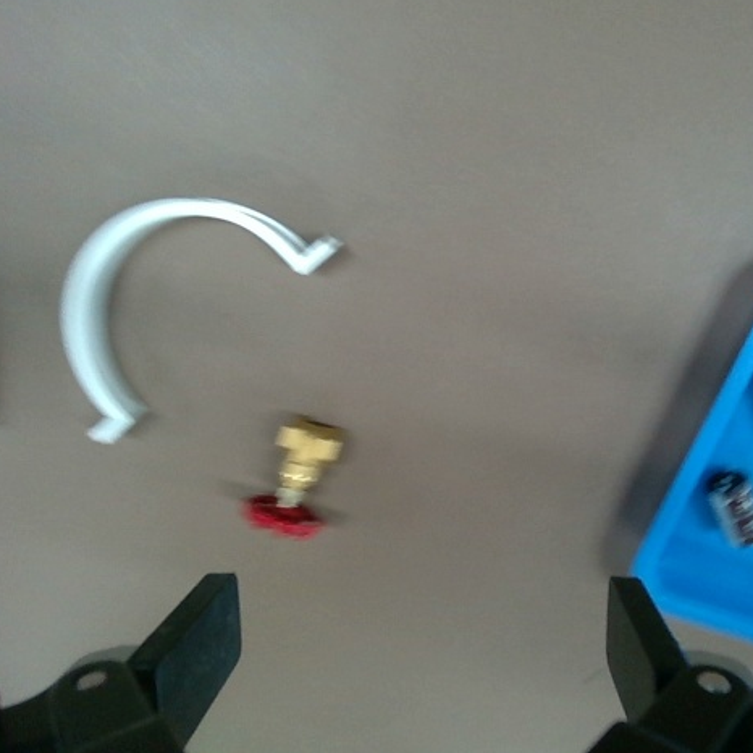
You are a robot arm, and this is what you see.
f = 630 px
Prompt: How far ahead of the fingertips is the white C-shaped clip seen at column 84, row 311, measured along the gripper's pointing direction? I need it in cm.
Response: 22.4 cm from the fingertips.

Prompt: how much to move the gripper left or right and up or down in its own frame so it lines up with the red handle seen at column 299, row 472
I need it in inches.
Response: The gripper should go 3.7 in left and 0.9 in down.

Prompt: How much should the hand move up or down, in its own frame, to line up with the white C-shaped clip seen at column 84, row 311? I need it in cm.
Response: Move the gripper 8.1 cm up.

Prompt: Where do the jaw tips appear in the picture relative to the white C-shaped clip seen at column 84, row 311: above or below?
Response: In the picture, the jaw tips are below the white C-shaped clip seen at column 84, row 311.

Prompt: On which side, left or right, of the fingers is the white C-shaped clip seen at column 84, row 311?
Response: left

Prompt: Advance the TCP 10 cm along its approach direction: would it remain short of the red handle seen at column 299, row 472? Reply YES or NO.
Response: YES

